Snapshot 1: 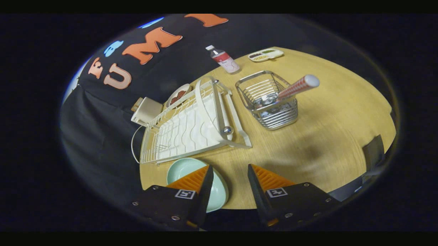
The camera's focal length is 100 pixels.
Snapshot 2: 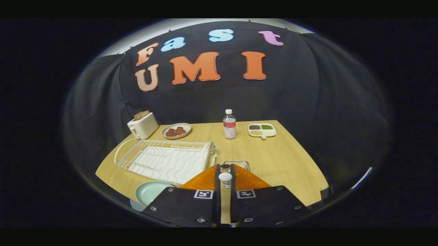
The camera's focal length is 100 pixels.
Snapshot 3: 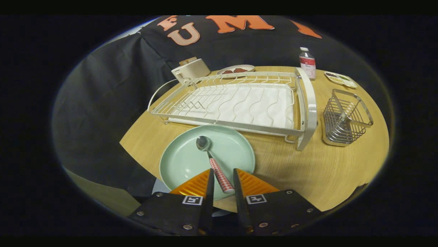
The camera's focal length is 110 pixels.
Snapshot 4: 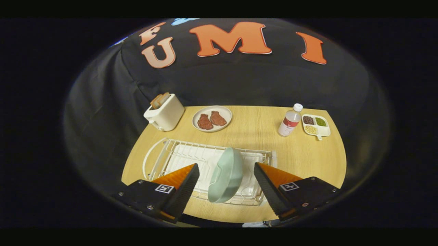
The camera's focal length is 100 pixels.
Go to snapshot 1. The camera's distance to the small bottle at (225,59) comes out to 14 inches.
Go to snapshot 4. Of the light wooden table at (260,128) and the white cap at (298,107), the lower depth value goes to the white cap.
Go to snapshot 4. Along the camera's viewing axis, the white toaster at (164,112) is 16 inches out.
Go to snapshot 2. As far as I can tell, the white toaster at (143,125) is 19 inches from the camera.
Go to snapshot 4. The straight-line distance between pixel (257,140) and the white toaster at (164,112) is 17 inches.
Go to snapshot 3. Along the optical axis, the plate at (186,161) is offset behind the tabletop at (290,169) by 3 inches.
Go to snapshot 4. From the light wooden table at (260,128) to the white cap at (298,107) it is 8 inches.
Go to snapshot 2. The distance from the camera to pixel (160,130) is 25 inches.
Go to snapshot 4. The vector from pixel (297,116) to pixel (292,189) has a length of 12 inches.
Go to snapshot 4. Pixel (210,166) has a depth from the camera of 13 inches.
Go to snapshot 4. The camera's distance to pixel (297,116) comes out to 10 inches.
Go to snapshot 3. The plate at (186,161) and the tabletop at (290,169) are 9 inches apart.
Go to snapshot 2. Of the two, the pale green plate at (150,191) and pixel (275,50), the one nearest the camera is the pale green plate at (150,191).
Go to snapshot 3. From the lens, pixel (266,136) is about 8 inches away.
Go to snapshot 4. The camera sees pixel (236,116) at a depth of 19 inches.
